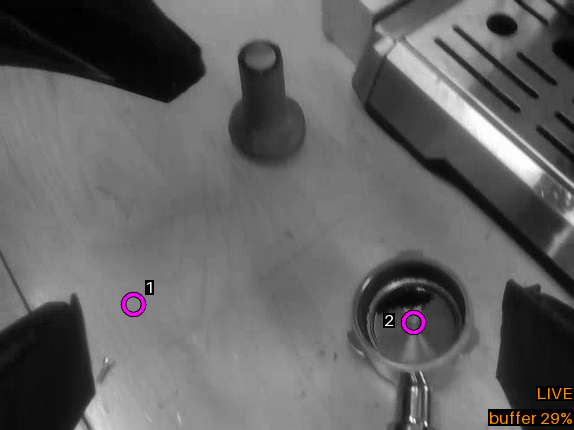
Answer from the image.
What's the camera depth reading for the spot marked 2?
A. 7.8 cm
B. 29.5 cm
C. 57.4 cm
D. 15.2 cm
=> B
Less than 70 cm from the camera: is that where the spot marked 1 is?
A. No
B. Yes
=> B
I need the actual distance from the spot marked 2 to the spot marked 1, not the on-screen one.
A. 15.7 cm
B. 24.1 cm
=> A
